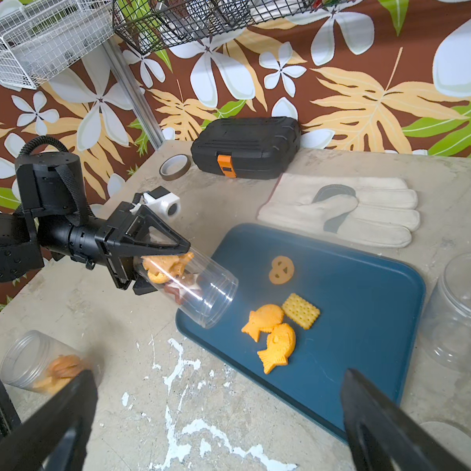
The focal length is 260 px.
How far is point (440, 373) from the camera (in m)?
0.285
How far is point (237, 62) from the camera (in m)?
0.575
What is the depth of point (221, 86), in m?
0.639
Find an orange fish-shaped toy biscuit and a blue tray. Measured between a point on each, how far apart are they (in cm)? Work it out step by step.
Orange fish-shaped toy biscuit: pixel (266, 318), depth: about 37.0 cm
Blue tray: pixel (365, 290), depth: about 36.1 cm
Gap across the image: about 13.9 cm
Depth gap = 37.0 - 36.1 = 0.9 cm
Distance = sqrt(gap across the image^2 + depth gap^2) = sqrt(13.9^2 + 0.9^2) = 13.9 cm
